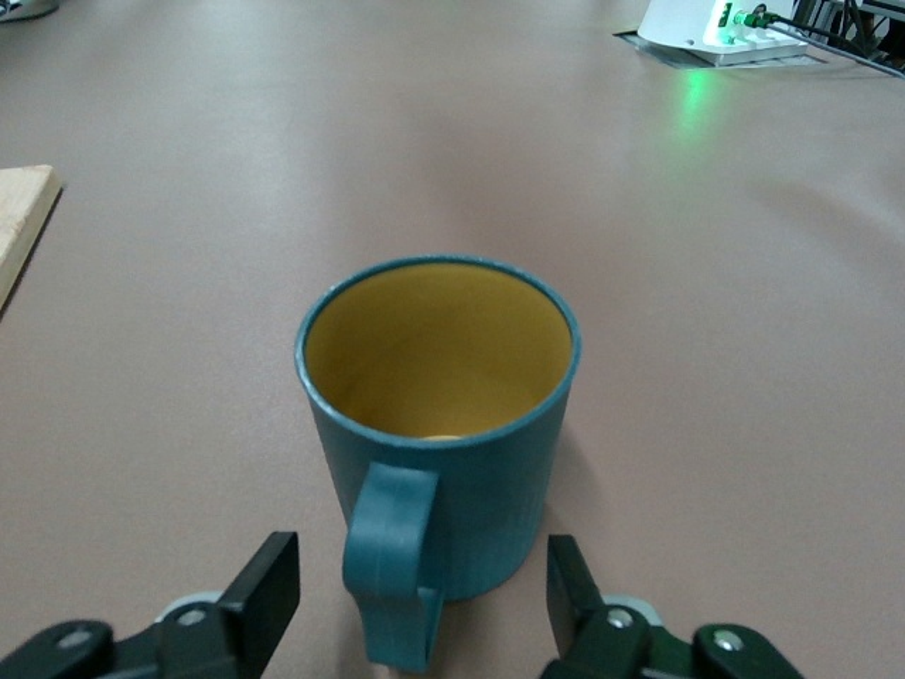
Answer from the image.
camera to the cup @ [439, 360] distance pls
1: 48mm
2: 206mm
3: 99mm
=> 2
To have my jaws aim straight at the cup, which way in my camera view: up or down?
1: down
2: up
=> 2
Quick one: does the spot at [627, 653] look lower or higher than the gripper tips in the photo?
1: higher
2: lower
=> 2
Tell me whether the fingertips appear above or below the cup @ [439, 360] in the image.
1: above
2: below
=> 2
